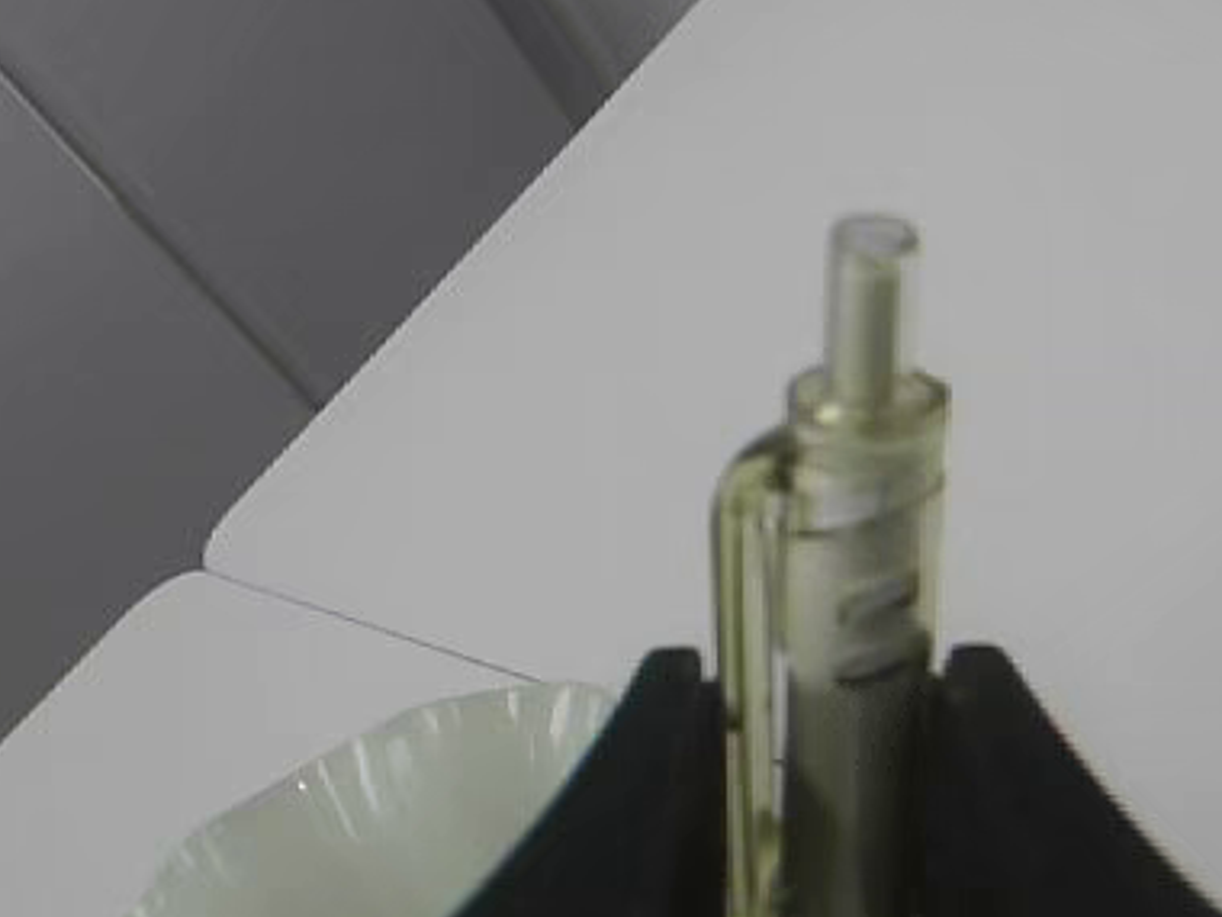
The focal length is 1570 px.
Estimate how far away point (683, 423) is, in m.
0.56
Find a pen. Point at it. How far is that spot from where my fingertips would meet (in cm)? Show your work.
Where the fingertips would meet: pixel (814, 695), depth: about 12.1 cm
Pen: pixel (828, 506), depth: about 10.0 cm
Ahead = object depth - fingertip depth = 10.0 - 12.1 = -2.1 cm
Right of the fingertips: about 0.1 cm
Down from the fingertips: about -1.6 cm
Straight-line distance = sqrt(ahead^2 + right^2 + down^2) = sqrt((-2.1)^2 + 0.1^2 + (-1.6)^2) = 2.6 cm
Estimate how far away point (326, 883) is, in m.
0.41
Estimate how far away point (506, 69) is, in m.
1.32
